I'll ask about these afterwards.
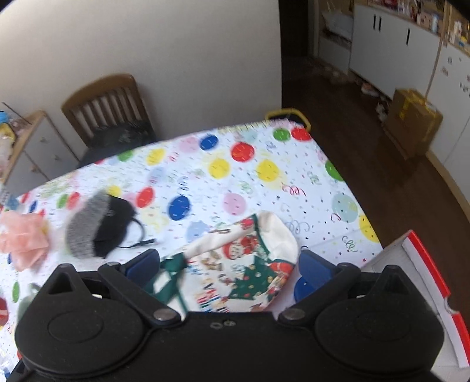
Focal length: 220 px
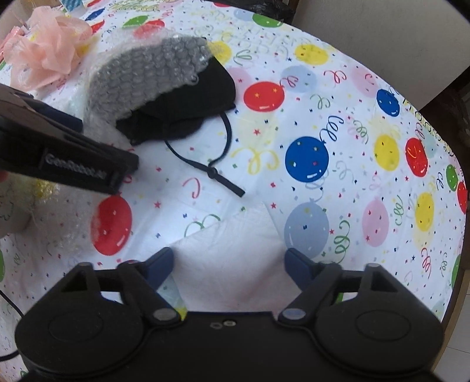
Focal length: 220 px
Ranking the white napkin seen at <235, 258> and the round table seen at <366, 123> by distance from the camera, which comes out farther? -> The round table.
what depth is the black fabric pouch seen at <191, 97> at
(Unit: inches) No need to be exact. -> 6 in.
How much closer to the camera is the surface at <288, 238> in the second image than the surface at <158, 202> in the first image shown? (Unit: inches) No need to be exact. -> 7 in.
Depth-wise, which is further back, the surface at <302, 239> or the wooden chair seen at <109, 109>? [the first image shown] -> The wooden chair seen at <109, 109>.
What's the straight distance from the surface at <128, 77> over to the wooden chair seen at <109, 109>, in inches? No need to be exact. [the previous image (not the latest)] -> 10 in.
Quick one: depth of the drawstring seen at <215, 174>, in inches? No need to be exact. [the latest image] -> 7 in.
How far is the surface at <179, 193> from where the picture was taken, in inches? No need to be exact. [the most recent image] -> 6 in.
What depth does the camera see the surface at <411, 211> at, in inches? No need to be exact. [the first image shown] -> 39 in.
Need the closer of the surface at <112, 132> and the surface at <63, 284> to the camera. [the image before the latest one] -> The surface at <63, 284>.
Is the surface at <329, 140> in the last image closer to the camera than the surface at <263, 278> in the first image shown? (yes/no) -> Yes.
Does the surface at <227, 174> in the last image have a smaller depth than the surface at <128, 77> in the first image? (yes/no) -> Yes.
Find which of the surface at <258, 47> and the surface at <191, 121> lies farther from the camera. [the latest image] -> The surface at <258, 47>.
